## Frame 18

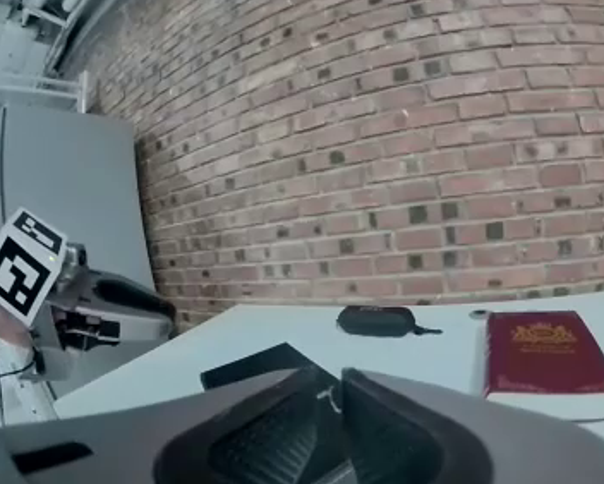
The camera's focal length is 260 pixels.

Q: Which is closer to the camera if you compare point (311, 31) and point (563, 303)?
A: point (563, 303)
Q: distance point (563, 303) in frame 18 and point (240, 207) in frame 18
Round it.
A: approximately 0.92 m
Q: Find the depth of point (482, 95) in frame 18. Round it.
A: approximately 0.46 m
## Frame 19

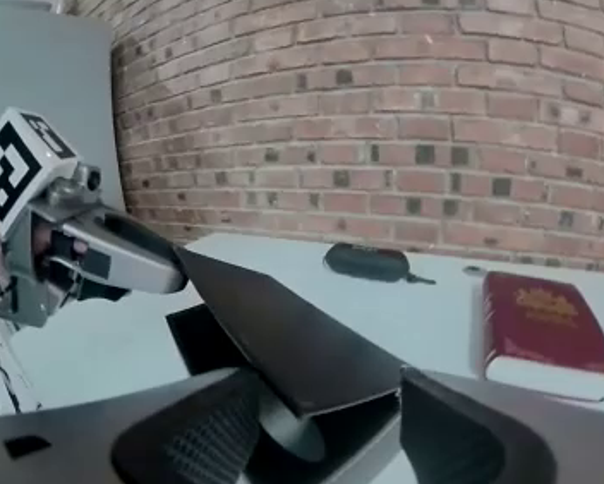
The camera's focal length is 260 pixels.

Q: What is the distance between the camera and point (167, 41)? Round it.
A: approximately 0.66 m
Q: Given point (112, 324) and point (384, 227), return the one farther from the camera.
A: point (384, 227)
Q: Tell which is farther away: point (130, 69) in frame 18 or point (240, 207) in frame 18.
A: point (130, 69) in frame 18
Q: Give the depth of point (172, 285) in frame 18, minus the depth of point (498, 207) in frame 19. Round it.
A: 0.56 m
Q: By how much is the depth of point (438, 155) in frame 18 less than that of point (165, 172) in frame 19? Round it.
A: 0.29 m
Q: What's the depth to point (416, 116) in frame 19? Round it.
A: approximately 0.49 m
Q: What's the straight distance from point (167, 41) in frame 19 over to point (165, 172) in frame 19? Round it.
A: approximately 0.43 m
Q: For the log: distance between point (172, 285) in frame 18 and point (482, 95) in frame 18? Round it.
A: approximately 1.24 m
